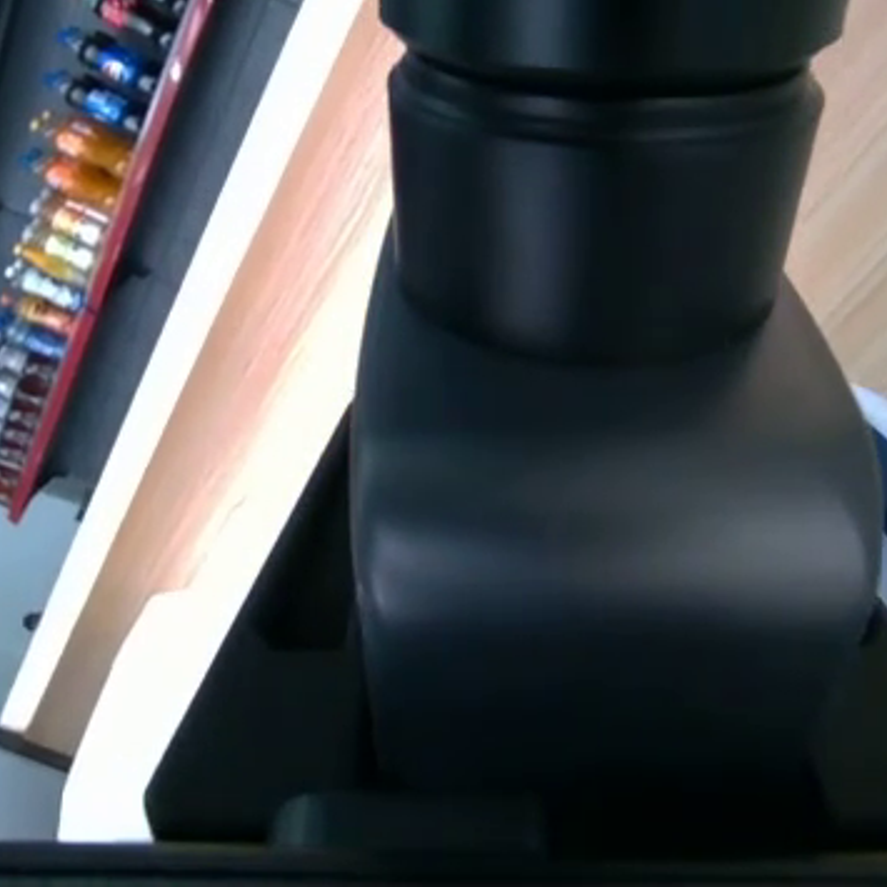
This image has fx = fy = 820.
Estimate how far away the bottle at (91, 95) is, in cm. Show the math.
Physical size ≈ 22.1 cm
Opposite edges: (50, 73), (142, 124)
Size in the image = √((142 - 50)² + (124 - 73)²) = 105 px
Depth = focal length · physical size / size in the image = 820 · 22.1 / 105 = 172.6 cm
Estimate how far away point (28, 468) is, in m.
2.17
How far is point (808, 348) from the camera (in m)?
0.07
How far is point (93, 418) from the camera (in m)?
2.23
